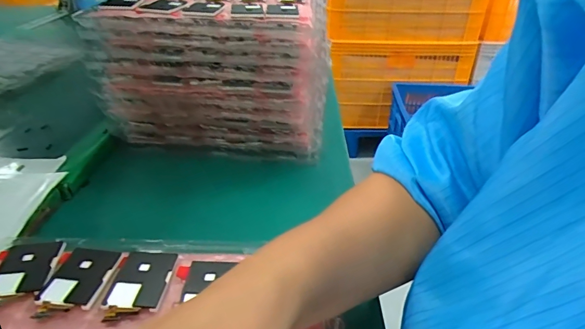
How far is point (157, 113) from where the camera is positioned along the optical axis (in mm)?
456

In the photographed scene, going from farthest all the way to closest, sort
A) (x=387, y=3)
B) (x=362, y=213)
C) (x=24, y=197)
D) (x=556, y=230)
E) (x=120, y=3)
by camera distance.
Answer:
(x=387, y=3), (x=120, y=3), (x=24, y=197), (x=362, y=213), (x=556, y=230)

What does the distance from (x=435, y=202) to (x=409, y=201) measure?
0.057ft

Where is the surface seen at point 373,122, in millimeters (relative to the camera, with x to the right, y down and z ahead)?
(345, -181, 1700)

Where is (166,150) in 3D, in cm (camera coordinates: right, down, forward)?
(-15.1, -1.7, 47.6)

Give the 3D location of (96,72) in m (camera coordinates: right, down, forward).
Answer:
(-0.212, -0.099, 0.432)

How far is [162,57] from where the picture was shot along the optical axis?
1.386 feet

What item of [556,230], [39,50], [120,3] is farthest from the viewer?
[39,50]

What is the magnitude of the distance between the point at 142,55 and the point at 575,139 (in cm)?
39.0

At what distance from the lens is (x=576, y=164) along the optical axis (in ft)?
0.526

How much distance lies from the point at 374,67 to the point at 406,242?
1.417m

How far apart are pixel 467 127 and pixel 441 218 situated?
0.204ft

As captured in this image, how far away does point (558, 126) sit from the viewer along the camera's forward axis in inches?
6.44

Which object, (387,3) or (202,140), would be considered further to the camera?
(387,3)

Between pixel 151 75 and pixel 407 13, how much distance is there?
126.9cm

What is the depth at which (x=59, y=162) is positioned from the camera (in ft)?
1.371

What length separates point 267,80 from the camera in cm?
43.2

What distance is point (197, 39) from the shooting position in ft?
1.374

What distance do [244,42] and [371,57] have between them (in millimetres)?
1231

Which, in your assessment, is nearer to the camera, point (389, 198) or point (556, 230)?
point (556, 230)

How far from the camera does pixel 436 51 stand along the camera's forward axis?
5.081 ft

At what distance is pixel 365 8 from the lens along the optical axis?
1455mm

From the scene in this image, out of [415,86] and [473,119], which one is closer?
[473,119]
